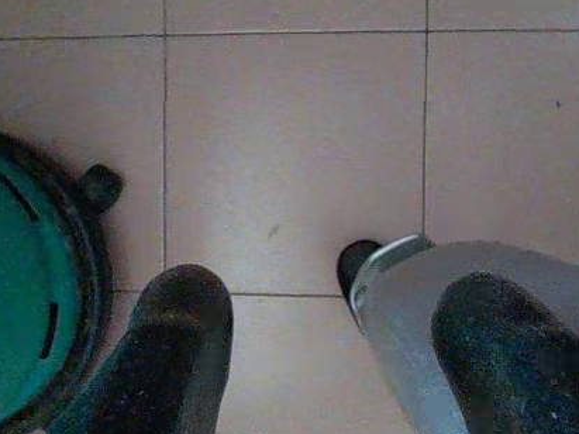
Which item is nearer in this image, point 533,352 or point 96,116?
point 533,352

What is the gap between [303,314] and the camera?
0.65 metres

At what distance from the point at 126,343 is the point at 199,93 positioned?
60.1cm

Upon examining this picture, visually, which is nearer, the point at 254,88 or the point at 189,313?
the point at 189,313

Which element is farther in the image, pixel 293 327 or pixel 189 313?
pixel 293 327

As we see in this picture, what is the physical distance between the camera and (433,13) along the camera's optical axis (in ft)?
2.03

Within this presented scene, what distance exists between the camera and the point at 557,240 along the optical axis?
0.61m

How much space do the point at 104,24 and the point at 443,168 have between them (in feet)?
1.34

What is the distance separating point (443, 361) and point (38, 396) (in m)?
0.58

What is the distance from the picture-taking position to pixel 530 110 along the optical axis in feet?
2.02

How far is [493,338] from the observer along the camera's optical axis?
0.08 m

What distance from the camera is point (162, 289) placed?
8.8cm

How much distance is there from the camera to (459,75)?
624 mm

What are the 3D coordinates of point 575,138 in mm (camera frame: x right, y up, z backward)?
(308, 84, -613)

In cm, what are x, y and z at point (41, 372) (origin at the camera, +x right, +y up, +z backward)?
(-23.8, -15.0, -53.8)

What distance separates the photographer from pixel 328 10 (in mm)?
627

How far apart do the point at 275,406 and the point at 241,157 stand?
291 mm

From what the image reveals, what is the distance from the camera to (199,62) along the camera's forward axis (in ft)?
2.10

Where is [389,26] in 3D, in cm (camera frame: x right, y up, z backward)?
(10.8, 20.4, -62.3)

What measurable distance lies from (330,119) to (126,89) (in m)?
0.23

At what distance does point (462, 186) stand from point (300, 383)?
0.29 meters
